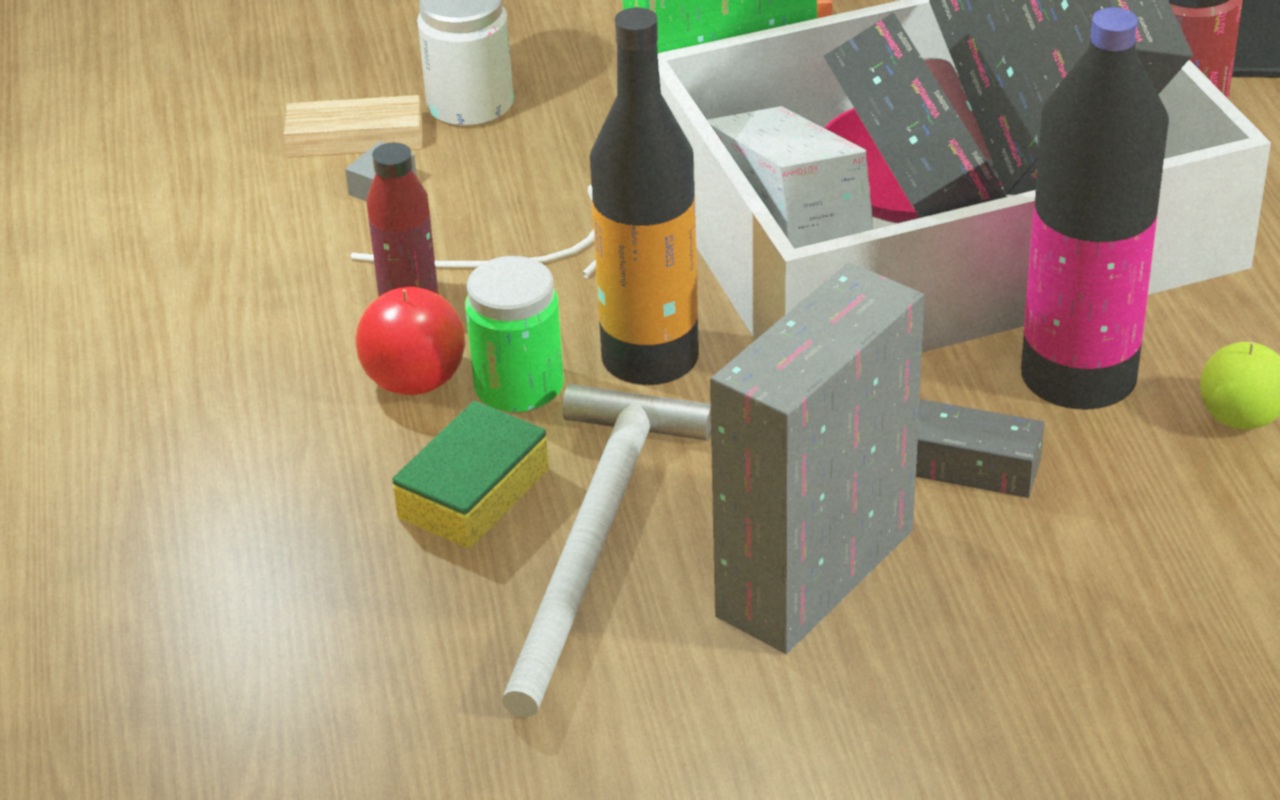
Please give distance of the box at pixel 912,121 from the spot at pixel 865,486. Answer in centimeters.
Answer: 34 cm.
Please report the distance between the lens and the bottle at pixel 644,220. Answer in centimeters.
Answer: 180 cm.
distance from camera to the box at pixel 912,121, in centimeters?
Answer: 188 cm.
